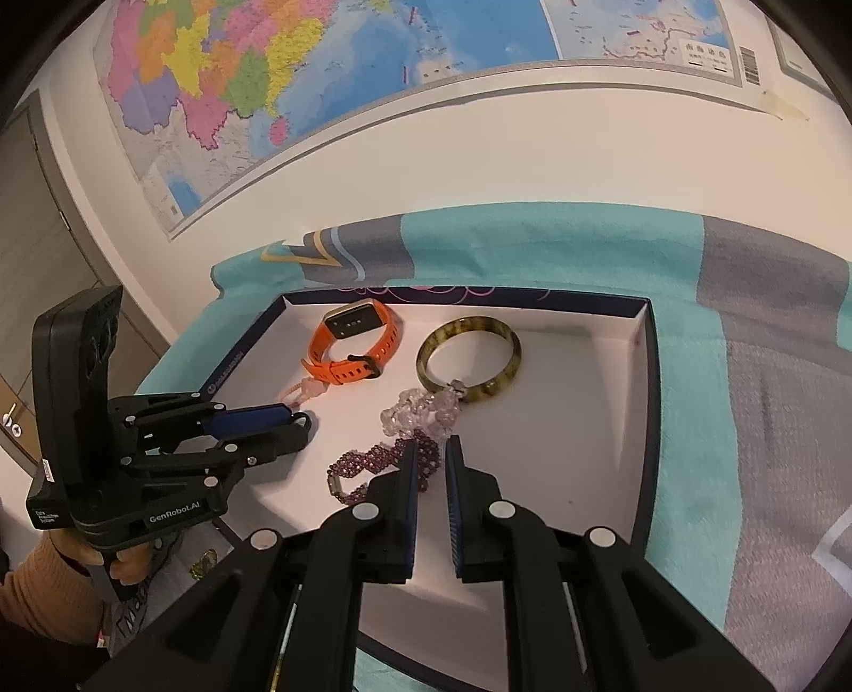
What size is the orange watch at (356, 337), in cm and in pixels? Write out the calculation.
True span ≈ 6.7 cm
Edges: (330, 384), (378, 301)
Span in pixels = sqrt((378 - 330)^2 + (384 - 301)^2) = 96 px
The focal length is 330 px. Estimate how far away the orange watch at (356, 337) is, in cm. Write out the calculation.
Distance from the camera = focal length * true span / span in pixels = 330 * 6.7 / 96 = 23.0 cm
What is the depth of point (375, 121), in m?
0.217
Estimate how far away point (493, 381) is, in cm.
16.5
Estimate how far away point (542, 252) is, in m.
0.230
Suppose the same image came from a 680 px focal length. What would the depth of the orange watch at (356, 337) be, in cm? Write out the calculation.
Distance from the camera = focal length * true span / span in pixels = 680 * 6.7 / 96 = 47.5 cm
